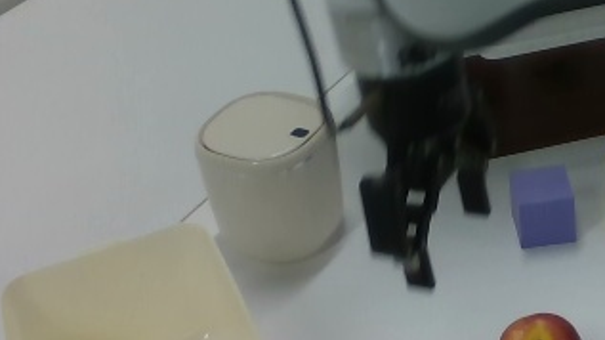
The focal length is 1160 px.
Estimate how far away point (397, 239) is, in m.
0.777
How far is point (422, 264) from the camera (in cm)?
81.5
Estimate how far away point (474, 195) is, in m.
0.887
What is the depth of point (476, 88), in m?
0.853
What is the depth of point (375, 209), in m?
0.777
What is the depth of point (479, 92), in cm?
85.5
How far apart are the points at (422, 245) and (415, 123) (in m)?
0.091
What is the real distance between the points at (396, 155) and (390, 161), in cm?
0.7
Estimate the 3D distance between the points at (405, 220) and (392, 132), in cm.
6.0
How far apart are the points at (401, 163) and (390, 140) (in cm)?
1.9
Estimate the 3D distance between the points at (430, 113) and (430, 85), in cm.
2.1
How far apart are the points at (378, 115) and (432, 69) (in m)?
0.048
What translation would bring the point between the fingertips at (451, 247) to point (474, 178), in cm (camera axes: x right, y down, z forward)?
1.7, -5.0, 1.4
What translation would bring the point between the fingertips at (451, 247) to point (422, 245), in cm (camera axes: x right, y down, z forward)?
-2.0, -0.9, -6.2
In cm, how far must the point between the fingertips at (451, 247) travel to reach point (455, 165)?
6.9
